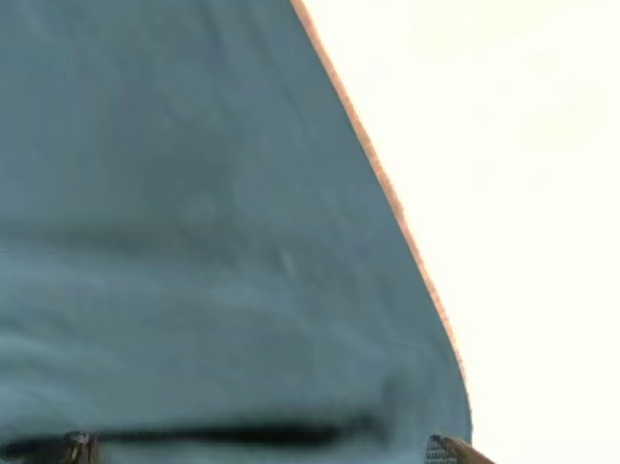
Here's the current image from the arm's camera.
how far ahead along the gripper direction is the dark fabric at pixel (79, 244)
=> 0.154m
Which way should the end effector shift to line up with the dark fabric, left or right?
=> Left
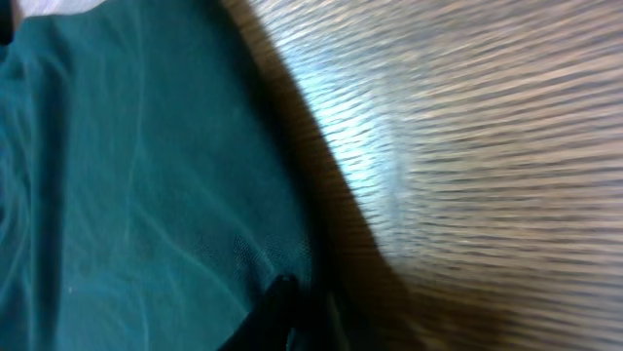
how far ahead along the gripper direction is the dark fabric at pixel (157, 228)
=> 0.045m
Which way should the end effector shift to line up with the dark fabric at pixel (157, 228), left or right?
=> Left
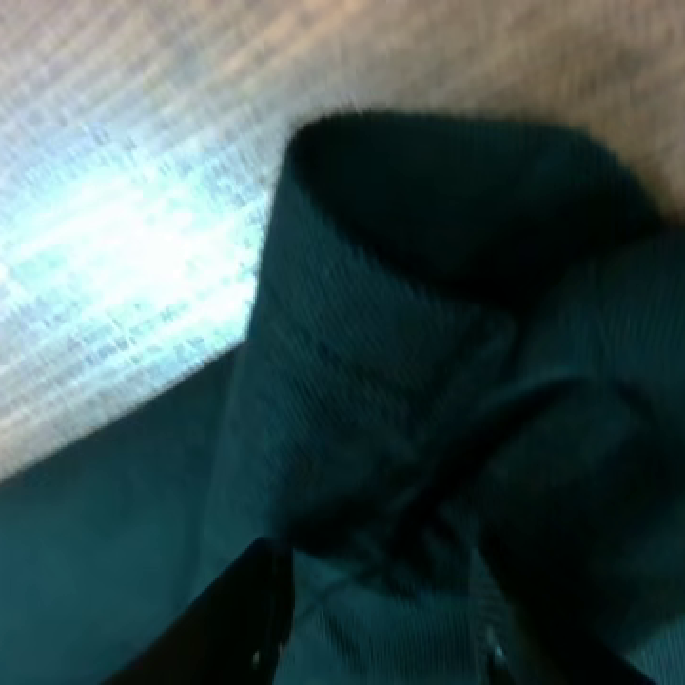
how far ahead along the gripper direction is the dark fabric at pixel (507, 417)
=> 0.012m
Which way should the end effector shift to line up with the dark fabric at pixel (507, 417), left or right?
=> Right
